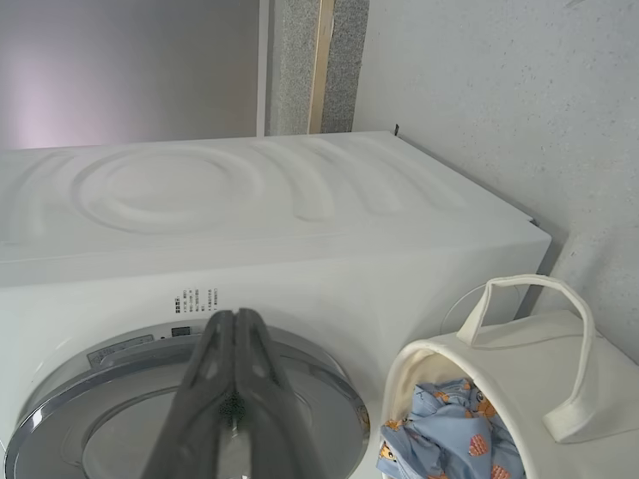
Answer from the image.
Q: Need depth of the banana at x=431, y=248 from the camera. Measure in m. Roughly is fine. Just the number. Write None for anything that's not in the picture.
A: None
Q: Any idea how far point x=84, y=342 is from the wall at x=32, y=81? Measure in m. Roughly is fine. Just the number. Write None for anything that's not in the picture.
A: 1.01
